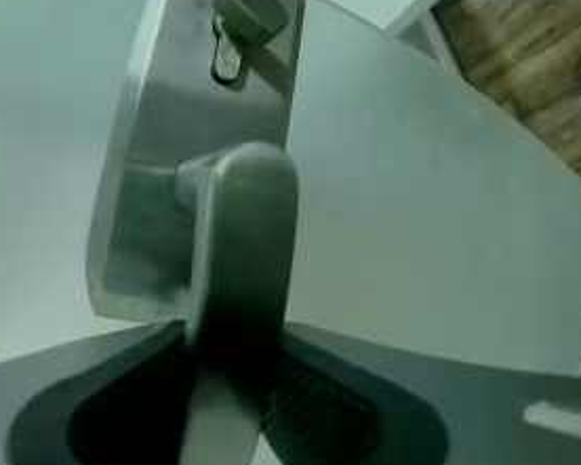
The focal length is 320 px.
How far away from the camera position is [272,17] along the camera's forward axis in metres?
0.109

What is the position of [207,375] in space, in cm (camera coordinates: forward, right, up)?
(9.8, -2.5, -4.7)

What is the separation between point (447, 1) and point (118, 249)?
56.41 inches

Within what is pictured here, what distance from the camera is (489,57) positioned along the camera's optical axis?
910 millimetres

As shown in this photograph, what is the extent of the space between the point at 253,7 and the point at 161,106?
0.181 ft

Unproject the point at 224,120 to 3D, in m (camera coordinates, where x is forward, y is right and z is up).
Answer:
(0.115, -0.025, 0.043)

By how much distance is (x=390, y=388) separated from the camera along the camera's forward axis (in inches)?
3.18

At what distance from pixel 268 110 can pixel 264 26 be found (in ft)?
0.113

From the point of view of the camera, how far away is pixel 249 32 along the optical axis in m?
0.110

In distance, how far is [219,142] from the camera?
0.115 metres

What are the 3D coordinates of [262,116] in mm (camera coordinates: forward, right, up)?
(122, -10, 47)

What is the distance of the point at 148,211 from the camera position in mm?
110

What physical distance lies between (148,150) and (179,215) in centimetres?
2.8

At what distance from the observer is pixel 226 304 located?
0.095 metres

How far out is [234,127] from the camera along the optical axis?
0.385 ft

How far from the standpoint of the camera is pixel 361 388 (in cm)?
8.2

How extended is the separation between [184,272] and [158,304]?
0.054 ft
